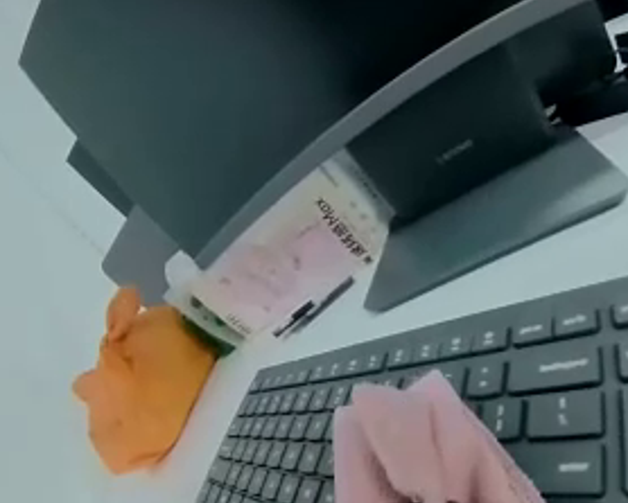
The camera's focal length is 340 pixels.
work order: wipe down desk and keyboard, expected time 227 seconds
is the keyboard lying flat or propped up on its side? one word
flat
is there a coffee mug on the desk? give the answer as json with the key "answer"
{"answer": "no"}
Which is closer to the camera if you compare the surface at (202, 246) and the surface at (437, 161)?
the surface at (437, 161)
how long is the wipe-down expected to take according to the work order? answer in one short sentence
it's expected to take 227 seconds.
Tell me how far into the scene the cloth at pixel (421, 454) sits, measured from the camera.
0.089 m
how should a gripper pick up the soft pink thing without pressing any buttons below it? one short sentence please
pinch a raised fold near the top and lift straight up.
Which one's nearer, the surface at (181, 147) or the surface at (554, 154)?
the surface at (554, 154)
